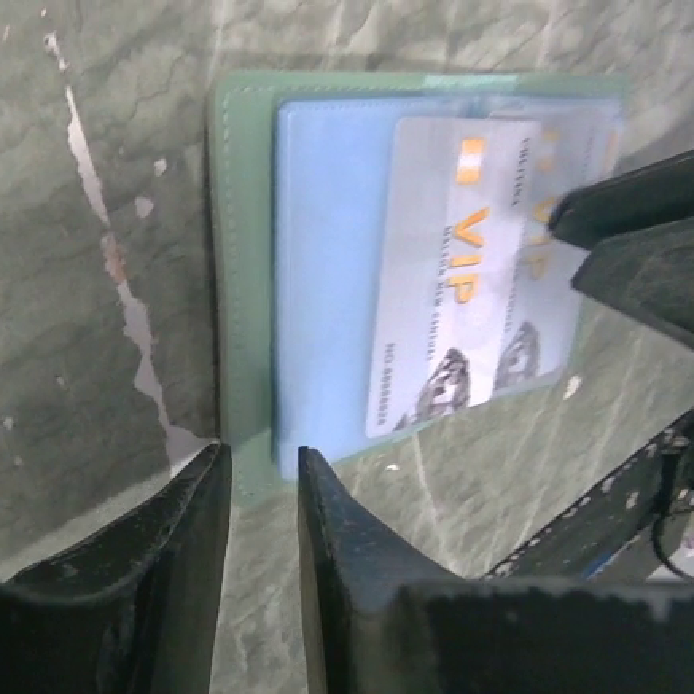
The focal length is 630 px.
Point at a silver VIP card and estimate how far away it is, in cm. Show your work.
Location: (457, 214)
Endpoints: (435, 418), (468, 120)
Apparent size = sqrt((468 - 435)^2 + (418 - 120)^2) = 300 px
Real size ≈ 8.4 cm
Distance = focal length * real size / apparent size = 630 * 8.4 / 300 = 17.6 cm
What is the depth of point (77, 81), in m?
0.11
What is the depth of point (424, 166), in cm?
15.3
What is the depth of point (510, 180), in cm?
17.3
